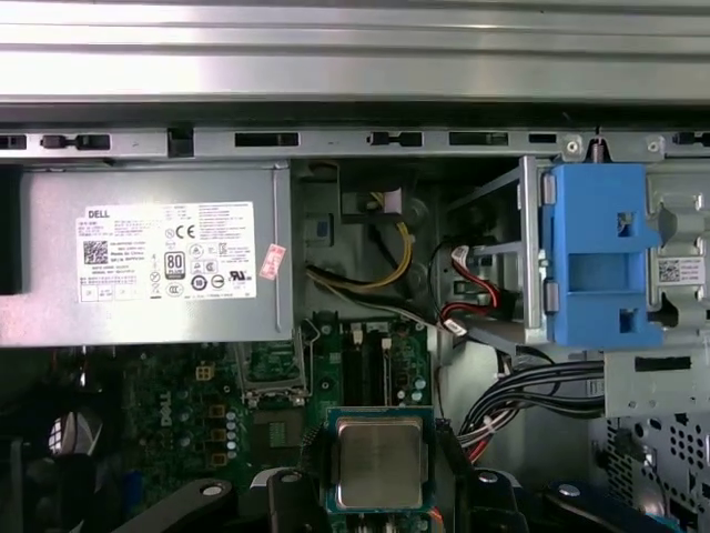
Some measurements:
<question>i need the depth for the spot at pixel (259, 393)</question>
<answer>329 mm.</answer>
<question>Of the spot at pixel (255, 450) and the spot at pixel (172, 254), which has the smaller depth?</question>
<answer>It's the spot at pixel (172, 254).</answer>
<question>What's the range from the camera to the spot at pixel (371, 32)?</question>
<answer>Its depth is about 166 mm.</answer>
